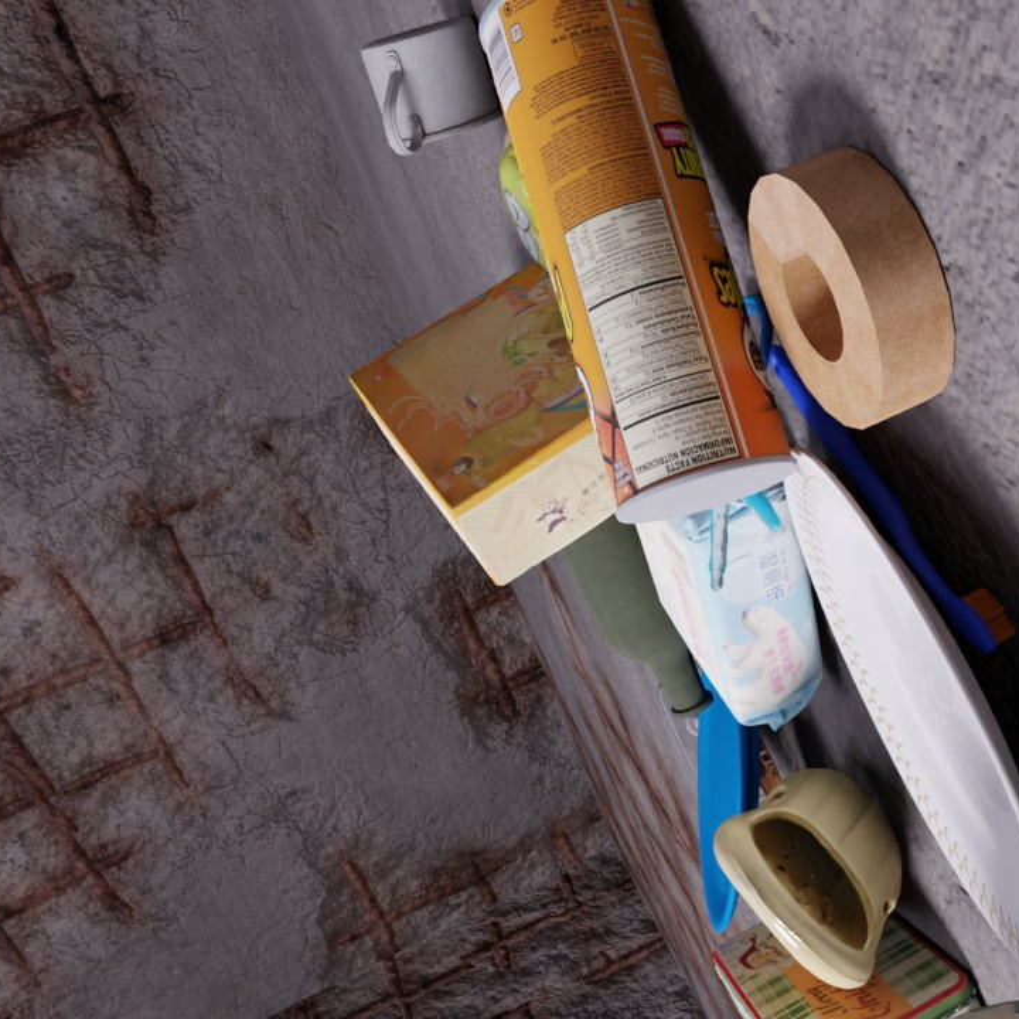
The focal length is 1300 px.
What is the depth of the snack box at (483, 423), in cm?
78.1
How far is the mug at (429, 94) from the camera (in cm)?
88.6
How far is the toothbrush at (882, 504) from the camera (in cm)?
52.7
